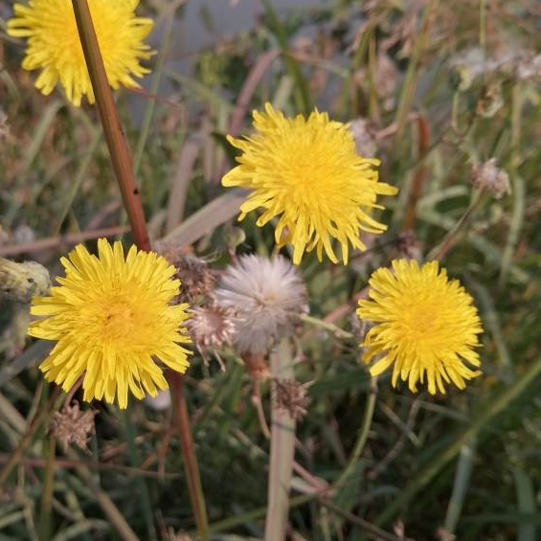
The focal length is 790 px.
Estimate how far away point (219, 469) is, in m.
0.310
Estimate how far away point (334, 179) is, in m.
0.212
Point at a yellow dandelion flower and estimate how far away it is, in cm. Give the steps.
Pixel: (307, 181)
Opposite edges: (229, 136), (378, 232)
Size in pixels = √((378 - 229)² + (232 - 136)²) = 177 px
Physical size ≈ 4.8 cm
Distance = focal length · physical size / size in pixels = 790 · 4.8 / 177 = 21.4 cm
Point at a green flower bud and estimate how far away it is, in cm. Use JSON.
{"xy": [11, 275], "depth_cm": 19.2}
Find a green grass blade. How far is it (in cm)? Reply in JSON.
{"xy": [275, 518], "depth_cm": 23.5}
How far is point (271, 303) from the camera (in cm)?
22.8
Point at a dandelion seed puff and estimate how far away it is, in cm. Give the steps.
Pixel: (261, 300)
Opposite edges: (250, 352), (269, 258)
Size in pixels = √((269 - 250)² + (352 - 258)²) = 96 px
Physical size ≈ 2.8 cm
Distance = focal length · physical size / size in pixels = 790 · 2.8 / 96 = 23.0 cm
